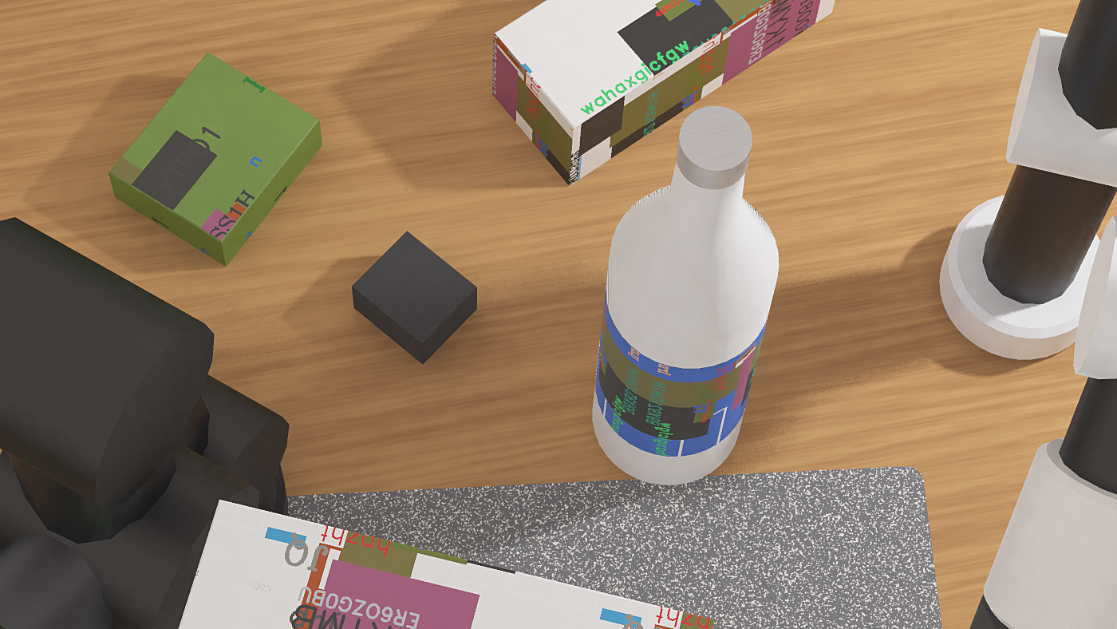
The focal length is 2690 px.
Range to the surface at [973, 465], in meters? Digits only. 1.37
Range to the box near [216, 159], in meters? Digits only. 1.39
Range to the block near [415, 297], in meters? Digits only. 1.37
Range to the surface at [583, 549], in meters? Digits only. 1.34
